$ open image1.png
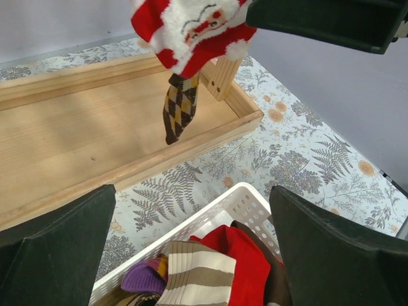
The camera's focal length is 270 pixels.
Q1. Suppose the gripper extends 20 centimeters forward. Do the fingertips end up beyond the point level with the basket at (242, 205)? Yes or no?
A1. yes

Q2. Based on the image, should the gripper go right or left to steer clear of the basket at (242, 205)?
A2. left

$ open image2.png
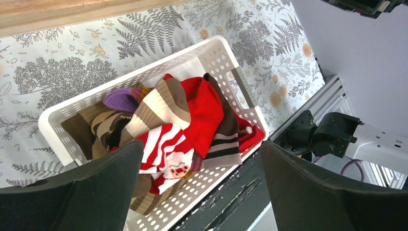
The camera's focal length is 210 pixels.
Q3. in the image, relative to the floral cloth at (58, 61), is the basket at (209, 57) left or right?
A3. right

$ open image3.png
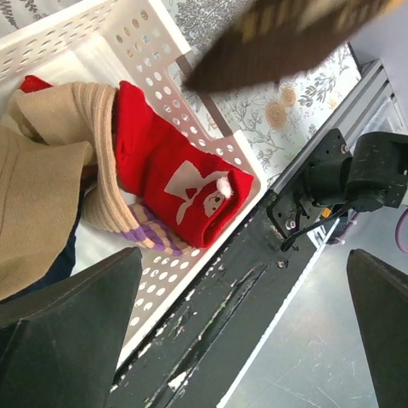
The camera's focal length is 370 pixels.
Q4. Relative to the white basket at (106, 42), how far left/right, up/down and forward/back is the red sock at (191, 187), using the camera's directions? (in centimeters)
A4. 8.0 centimeters right, 13.7 centimeters down, 0.1 centimeters forward

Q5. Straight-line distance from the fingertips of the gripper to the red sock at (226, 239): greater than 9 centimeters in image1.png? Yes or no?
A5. yes

